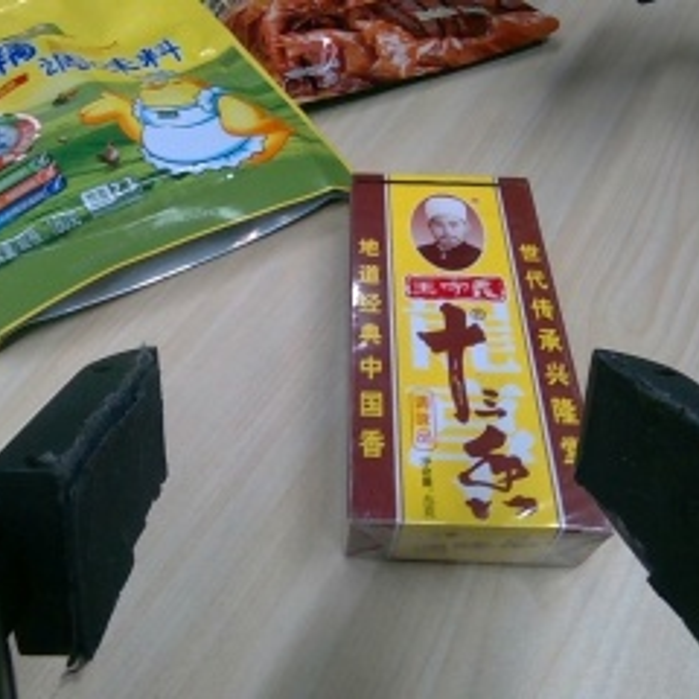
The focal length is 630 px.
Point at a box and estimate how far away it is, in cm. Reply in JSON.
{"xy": [464, 493], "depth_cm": 13.9}
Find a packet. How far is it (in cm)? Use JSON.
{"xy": [100, 149], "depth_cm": 21.2}
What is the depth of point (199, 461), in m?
0.17
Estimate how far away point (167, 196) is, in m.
0.20
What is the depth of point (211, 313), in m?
0.20
